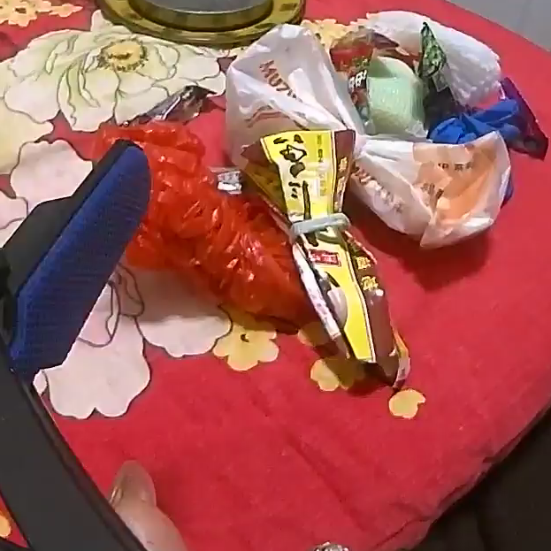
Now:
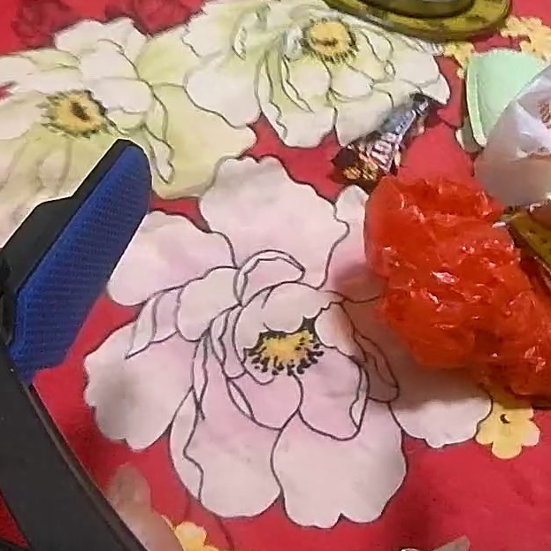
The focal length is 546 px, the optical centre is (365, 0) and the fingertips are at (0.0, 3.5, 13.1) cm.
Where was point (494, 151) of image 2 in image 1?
[230, 114]
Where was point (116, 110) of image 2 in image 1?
out of view
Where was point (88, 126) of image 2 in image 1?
out of view
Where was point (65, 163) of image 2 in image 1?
out of view
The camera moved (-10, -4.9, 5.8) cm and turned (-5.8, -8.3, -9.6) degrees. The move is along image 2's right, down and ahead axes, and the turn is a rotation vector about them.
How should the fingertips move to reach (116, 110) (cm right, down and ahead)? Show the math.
Match in image 1: out of view, so can't triangulate
Depth ≈ 23.9 cm
Right of the camera ≈ -12.0 cm
Down from the camera ≈ 5.3 cm
Offset = (right, down, depth) - fingertips = (-12.0, 5.3, 23.9) - (0.0, 3.5, 13.1) = (-12.0, 1.8, 10.8) cm
Between the fingers? no
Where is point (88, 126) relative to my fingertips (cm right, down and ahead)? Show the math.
Match in image 1: out of view, so can't triangulate
Depth ≈ 22.5 cm
Right of the camera ≈ -12.8 cm
Down from the camera ≈ 5.8 cm
Offset = (right, down, depth) - fingertips = (-12.8, 5.8, 22.5) - (0.0, 3.5, 13.1) = (-12.8, 2.3, 9.4) cm
Between the fingers? no
